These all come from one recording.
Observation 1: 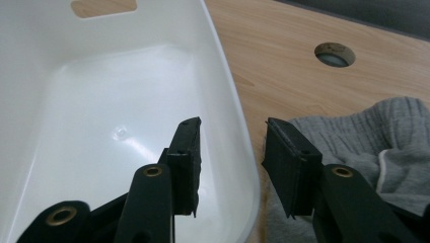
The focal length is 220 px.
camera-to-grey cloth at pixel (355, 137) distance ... 7.0 in.
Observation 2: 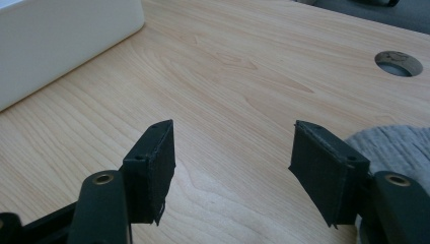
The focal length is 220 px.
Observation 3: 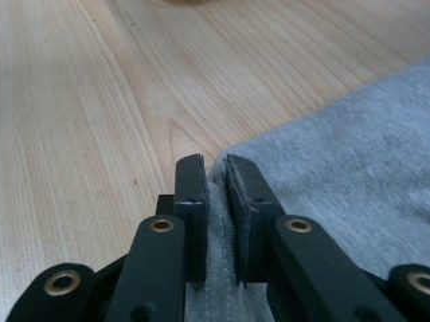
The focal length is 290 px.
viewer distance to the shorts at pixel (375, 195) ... 4.2 in.
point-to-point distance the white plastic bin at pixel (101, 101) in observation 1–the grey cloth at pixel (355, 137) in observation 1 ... 10.2 in.
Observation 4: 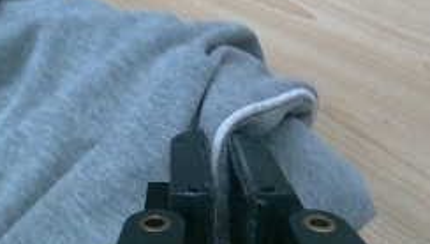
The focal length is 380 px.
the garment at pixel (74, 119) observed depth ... 5.7 in.
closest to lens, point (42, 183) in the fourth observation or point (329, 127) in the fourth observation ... Point (42, 183) in the fourth observation.
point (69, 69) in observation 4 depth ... 6.4 in.
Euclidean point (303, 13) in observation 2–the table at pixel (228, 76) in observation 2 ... 7.4 in.
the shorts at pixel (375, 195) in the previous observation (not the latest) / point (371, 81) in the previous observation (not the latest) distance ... 3.3 in.
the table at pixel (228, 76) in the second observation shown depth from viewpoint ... 10.5 in.
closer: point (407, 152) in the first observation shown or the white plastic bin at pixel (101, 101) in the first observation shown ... Point (407, 152) in the first observation shown.
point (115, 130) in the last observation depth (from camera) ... 5.2 in.
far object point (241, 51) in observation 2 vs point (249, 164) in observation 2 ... Point (241, 51) in observation 2.
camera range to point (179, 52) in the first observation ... 11.7 in.
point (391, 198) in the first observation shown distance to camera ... 4.7 in.
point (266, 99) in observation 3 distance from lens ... 6.3 in.
